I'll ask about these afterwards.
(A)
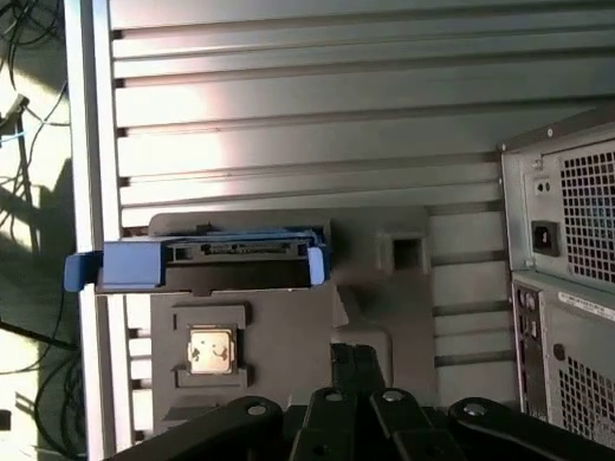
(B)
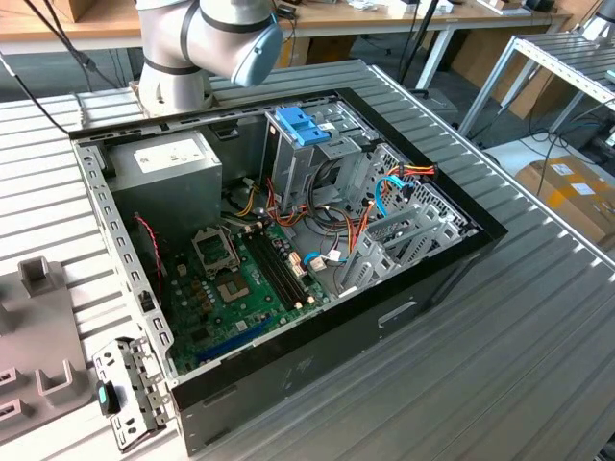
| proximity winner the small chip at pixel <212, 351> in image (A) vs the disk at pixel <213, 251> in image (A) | The disk. |
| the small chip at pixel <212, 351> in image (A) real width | 0.03 metres. |
